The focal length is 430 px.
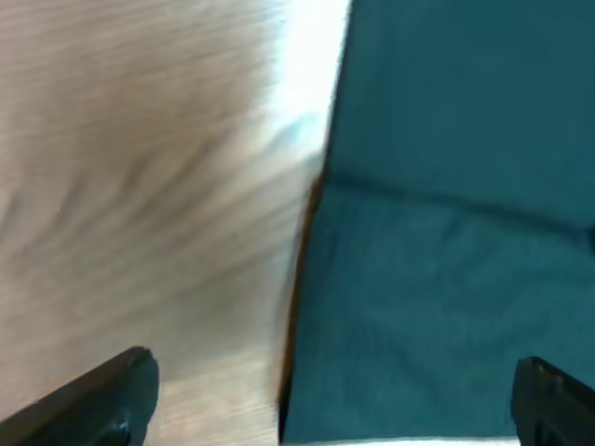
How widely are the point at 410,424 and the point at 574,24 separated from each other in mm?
249

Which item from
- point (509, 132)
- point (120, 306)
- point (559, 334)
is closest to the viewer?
point (509, 132)

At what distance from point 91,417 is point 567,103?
242 millimetres

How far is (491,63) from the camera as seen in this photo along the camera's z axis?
205mm

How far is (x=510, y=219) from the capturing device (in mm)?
232

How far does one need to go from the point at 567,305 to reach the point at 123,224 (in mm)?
259

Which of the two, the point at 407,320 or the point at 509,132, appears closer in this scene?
the point at 509,132

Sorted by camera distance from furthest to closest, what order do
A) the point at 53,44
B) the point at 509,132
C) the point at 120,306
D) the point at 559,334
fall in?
1. the point at 559,334
2. the point at 120,306
3. the point at 509,132
4. the point at 53,44

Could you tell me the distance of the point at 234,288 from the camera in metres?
0.238

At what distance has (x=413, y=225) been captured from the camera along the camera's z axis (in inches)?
9.09

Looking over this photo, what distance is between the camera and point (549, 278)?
0.245 meters

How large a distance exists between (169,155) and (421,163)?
0.411 feet

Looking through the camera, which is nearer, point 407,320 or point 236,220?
point 236,220

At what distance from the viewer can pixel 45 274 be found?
231 mm

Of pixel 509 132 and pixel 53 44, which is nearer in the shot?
pixel 53 44

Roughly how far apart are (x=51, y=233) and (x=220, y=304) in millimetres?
90

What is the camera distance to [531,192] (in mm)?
228

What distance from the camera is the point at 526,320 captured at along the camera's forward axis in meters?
0.254

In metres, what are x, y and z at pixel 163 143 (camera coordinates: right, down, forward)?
(-0.063, -0.038, 0.212)

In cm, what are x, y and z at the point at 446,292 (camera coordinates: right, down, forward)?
(8.7, 4.0, 24.5)

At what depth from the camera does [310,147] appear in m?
0.215

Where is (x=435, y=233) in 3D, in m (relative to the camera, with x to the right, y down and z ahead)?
(0.077, 0.006, 0.233)

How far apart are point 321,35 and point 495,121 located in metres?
0.099
